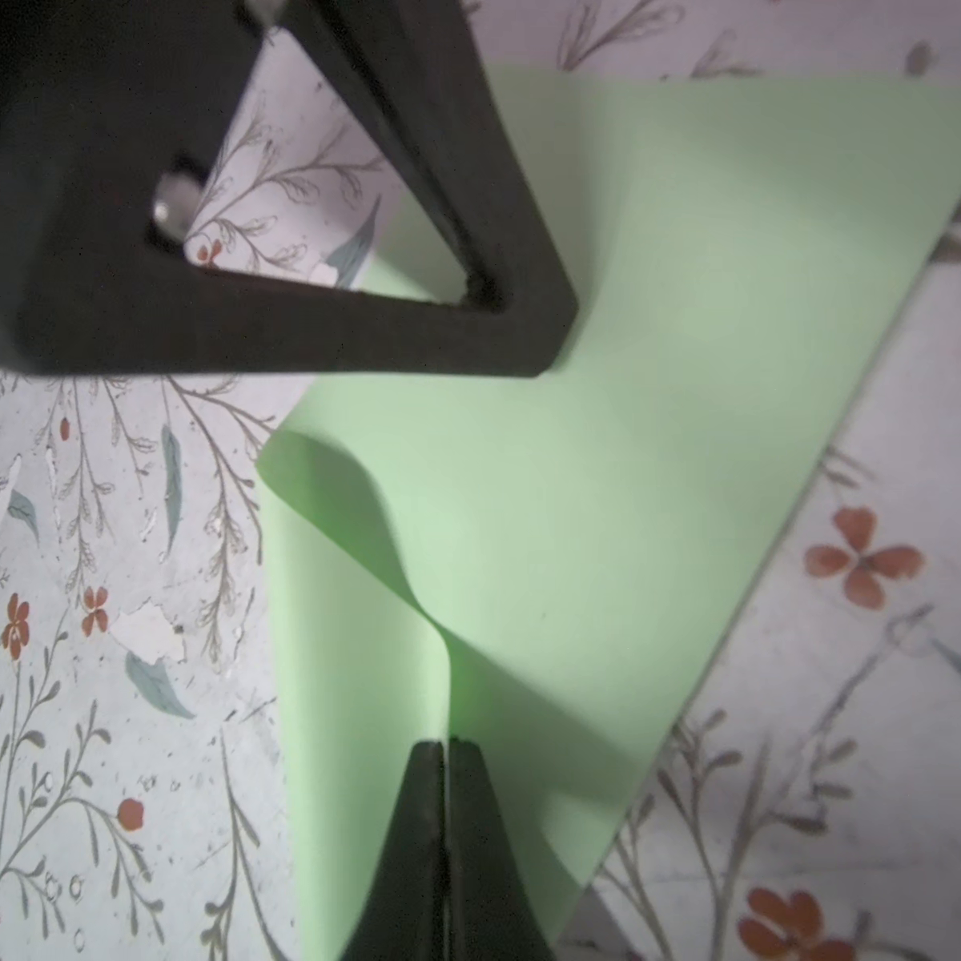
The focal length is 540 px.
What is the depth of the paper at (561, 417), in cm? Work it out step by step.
True span ≈ 16.8 cm
Edges: (299, 903), (744, 80)
Span in pixels = sqrt((744 - 299)^2 + (903 - 80)^2) = 936 px
Distance = focal length * true span / span in pixels = 540 * 16.8 / 936 = 9.7 cm
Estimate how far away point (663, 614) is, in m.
0.09
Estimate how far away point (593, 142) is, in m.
0.10
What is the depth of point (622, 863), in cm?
8.5
